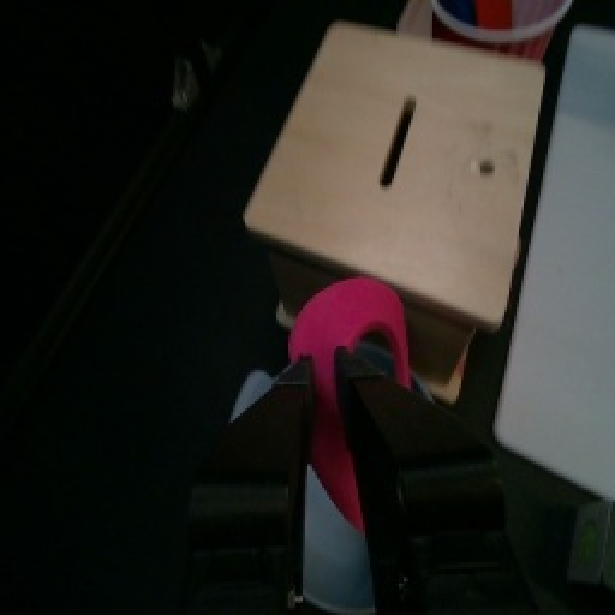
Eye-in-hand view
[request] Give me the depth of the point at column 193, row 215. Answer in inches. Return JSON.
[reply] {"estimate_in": 15.2}
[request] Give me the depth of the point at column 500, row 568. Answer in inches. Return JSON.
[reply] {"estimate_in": 2.6}
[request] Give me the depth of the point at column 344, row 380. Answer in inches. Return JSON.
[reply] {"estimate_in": 4.7}
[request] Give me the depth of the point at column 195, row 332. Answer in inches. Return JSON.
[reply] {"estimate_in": 13.2}
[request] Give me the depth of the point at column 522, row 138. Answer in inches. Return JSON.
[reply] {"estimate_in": 8.9}
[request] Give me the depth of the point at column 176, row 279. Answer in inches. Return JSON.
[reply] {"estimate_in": 14.2}
